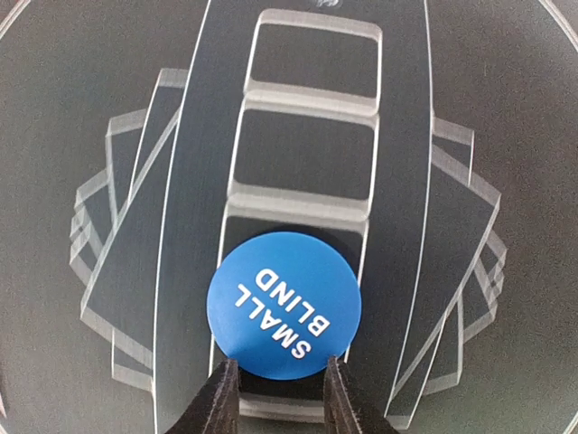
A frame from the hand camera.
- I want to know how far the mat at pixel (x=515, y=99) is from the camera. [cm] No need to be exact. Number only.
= 10
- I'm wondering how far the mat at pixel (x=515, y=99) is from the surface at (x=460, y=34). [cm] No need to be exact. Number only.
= 4
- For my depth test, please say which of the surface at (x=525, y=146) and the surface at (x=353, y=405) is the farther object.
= surface at (x=525, y=146)
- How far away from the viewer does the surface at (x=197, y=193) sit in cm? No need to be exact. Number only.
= 10
